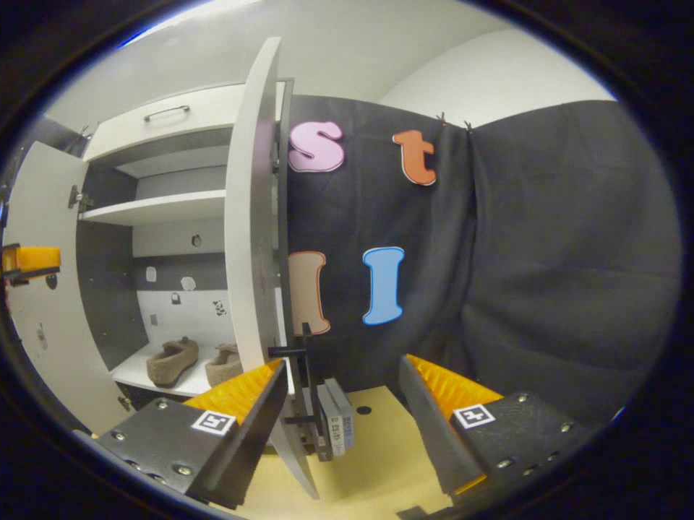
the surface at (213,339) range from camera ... 22.8 in
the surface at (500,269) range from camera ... 27.0 in
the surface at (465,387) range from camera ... 3.5 in
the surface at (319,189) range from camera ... 27.7 in
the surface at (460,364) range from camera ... 31.9 in
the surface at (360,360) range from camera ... 31.0 in
